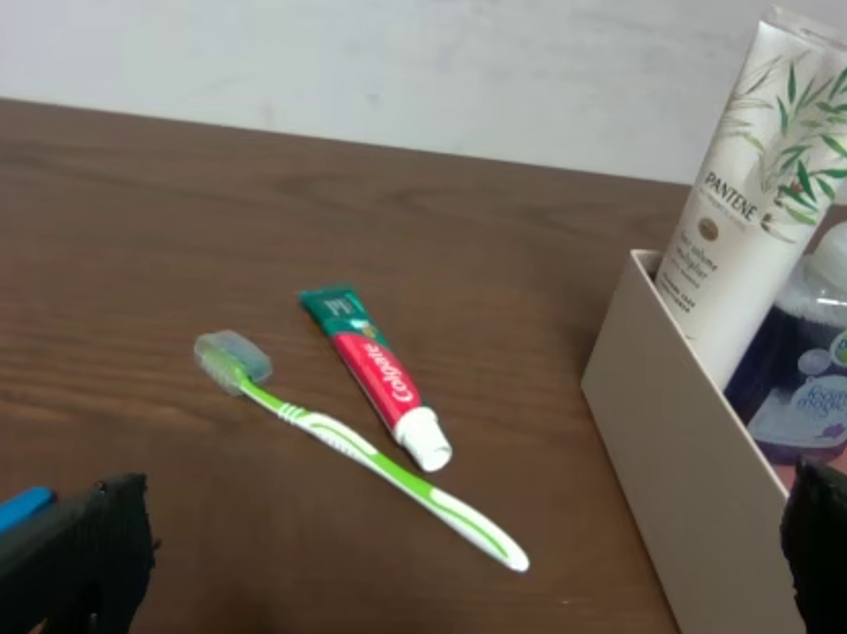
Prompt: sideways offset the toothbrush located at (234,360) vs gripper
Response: Left by 10.8 centimeters

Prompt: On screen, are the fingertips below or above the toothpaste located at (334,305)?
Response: Below

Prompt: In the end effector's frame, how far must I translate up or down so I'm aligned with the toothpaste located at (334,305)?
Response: Down by 11.3 centimeters

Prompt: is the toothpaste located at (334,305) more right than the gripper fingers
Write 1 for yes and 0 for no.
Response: 0

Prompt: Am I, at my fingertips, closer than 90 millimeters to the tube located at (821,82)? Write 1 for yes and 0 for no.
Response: 0

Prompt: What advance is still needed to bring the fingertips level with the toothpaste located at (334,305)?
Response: Around 25.8 centimeters

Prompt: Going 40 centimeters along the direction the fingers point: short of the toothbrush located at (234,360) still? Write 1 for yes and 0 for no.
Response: 0

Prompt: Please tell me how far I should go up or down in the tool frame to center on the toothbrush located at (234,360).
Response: Down by 11.3 centimeters

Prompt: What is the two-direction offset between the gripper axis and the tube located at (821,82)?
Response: Right by 13.2 centimeters; up by 2.7 centimeters

